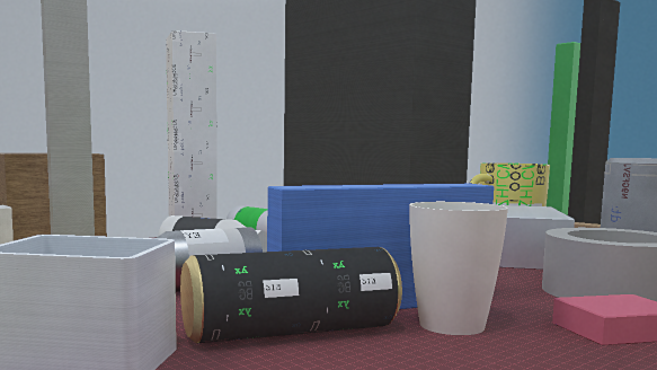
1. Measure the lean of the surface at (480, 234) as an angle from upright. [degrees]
4 degrees
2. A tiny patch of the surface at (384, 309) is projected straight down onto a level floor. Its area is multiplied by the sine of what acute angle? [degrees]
21 degrees
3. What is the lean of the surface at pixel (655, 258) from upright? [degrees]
0 degrees
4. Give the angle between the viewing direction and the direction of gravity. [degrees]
86 degrees
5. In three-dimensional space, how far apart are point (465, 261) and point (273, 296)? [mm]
122 mm
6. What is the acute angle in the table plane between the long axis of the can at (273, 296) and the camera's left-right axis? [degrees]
23 degrees
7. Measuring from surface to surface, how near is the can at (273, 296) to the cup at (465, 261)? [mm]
14 mm
